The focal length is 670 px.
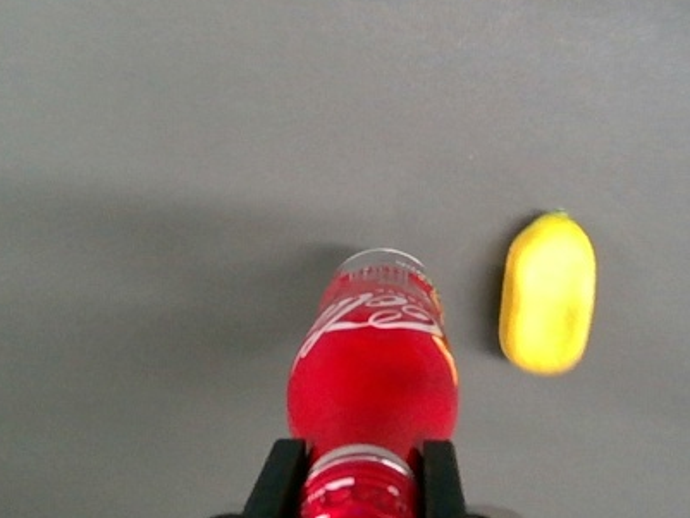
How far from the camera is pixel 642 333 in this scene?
37.5 centimetres

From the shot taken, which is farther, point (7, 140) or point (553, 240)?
point (7, 140)

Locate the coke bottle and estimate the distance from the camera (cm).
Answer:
(372, 369), 17.2 cm

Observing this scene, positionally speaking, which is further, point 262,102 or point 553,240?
point 262,102

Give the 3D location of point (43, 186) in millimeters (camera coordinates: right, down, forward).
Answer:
(-167, -40, 381)

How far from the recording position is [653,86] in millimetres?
342

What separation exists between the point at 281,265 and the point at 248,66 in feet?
0.363

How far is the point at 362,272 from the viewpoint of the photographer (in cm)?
25.1

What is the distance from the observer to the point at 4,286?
0.397 metres

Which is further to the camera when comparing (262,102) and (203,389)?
(203,389)

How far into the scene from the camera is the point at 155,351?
400mm

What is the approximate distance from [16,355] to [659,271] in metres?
0.379

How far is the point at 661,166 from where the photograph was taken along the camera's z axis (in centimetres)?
35.2

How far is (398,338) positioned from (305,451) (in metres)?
0.045

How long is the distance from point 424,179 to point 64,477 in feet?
0.947

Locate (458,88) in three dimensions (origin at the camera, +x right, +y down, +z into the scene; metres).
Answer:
(0.061, -0.091, 0.350)

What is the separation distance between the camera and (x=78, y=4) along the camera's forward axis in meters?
0.355

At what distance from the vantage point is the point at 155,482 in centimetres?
42.2
